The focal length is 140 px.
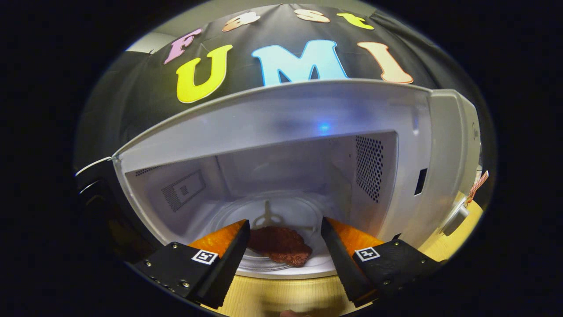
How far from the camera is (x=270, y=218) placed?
230 millimetres

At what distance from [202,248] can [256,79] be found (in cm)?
54.4

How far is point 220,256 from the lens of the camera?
70 mm

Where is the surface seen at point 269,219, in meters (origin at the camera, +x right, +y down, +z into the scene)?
(-0.027, 0.108, 0.227)

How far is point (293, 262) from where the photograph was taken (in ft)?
0.424

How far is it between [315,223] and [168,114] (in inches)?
28.61

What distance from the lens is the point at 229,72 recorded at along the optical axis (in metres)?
0.420

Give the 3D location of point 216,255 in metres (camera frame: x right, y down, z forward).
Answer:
(-0.044, 0.066, 0.065)

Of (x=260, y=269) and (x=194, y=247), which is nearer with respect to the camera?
(x=194, y=247)

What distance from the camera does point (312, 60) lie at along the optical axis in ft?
1.242

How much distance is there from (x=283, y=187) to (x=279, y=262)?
7.27 inches

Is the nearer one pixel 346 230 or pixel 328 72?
pixel 346 230

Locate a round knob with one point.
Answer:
[455, 216]

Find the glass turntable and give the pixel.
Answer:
[273, 215]

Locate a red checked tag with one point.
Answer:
(478, 185)

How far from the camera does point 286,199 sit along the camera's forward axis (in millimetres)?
272

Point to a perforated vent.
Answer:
(368, 166)

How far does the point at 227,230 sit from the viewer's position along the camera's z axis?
0.113 metres

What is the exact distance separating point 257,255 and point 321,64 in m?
0.612

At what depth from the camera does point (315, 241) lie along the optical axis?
0.549 feet

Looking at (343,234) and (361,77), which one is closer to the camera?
(343,234)

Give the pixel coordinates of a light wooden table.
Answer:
[286,297]

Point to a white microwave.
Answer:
(290, 114)
